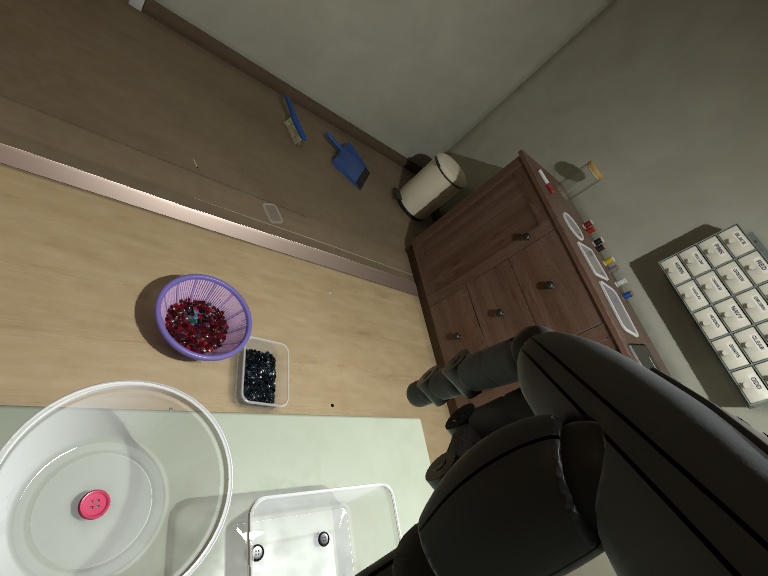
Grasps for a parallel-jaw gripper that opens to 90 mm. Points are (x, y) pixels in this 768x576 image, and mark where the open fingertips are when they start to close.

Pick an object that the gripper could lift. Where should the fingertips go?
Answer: [[76, 481], [109, 528]]

